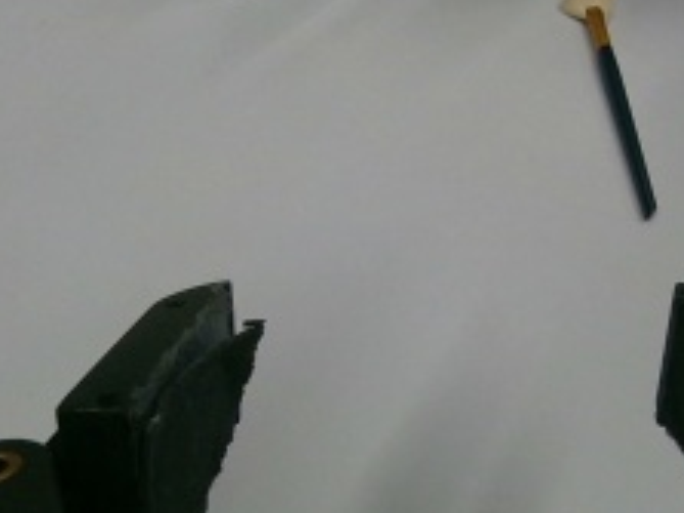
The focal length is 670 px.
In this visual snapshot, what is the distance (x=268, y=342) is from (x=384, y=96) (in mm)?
135

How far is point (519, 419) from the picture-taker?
0.664ft

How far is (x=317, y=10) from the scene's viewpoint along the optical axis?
344 millimetres

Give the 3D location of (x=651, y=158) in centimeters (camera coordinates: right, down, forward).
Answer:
(13.4, -4.2, 27.9)

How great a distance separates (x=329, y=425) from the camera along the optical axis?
20.1cm

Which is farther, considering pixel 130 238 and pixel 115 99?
pixel 115 99

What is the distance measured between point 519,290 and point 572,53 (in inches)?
6.01

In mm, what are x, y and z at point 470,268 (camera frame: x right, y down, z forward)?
(47, 5, 240)

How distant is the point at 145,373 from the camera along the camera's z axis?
0.246 ft

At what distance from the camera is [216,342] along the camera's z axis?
0.302 feet

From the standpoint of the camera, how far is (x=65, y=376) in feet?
0.696

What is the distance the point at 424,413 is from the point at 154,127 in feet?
0.544

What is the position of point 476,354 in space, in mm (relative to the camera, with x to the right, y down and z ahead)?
(45, 33, 217)

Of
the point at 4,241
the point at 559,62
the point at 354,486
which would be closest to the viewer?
the point at 354,486

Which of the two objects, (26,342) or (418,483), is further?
(26,342)

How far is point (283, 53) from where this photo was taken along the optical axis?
319 millimetres

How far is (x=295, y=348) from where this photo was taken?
0.219 m

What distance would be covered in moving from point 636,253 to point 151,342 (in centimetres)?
21.2

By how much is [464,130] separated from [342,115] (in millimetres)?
53

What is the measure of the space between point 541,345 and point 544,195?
0.072 m

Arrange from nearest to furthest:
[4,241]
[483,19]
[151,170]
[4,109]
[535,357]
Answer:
[535,357] < [4,241] < [151,170] < [4,109] < [483,19]

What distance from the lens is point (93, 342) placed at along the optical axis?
0.220m

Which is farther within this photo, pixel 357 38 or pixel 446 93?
pixel 357 38
